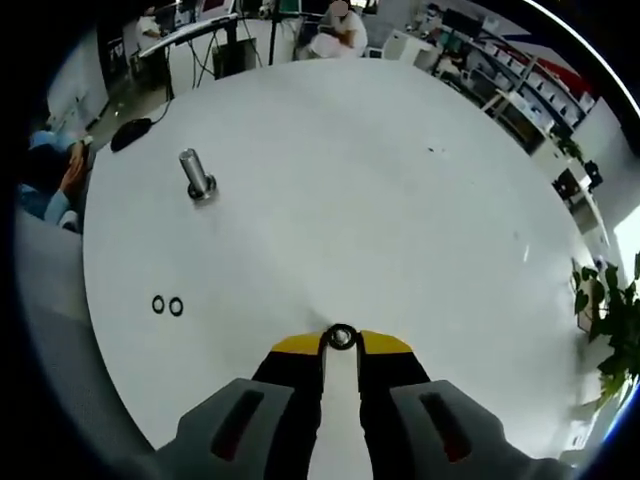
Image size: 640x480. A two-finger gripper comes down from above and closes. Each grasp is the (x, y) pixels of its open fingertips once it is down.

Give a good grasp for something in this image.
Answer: [[176, 181], [216, 167]]

